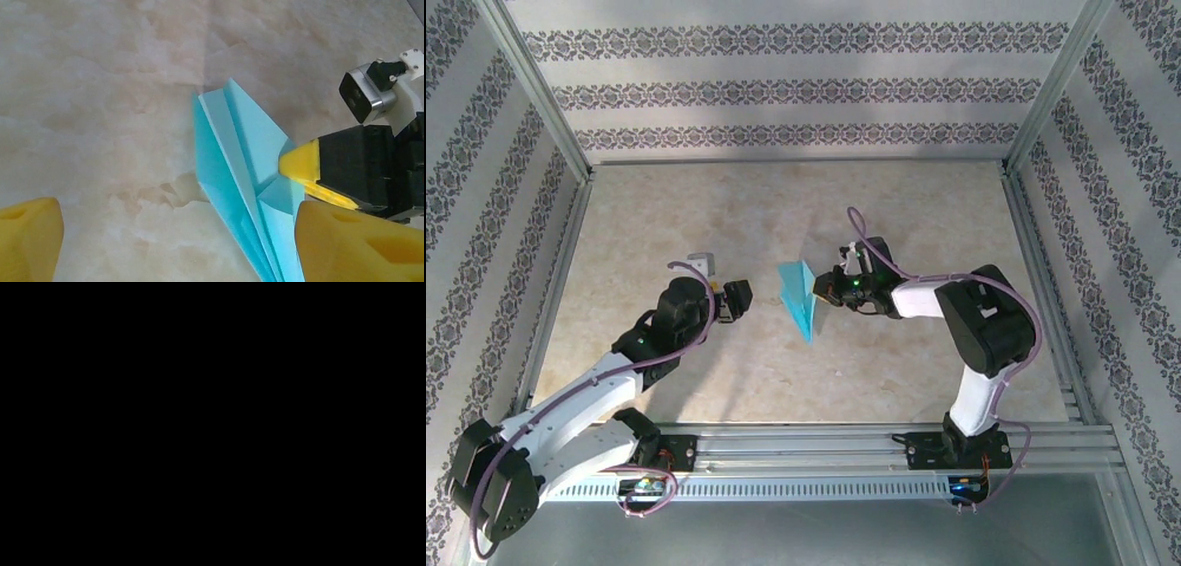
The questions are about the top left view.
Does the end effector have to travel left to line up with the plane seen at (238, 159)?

no

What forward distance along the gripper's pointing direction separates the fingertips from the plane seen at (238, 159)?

0.161 meters

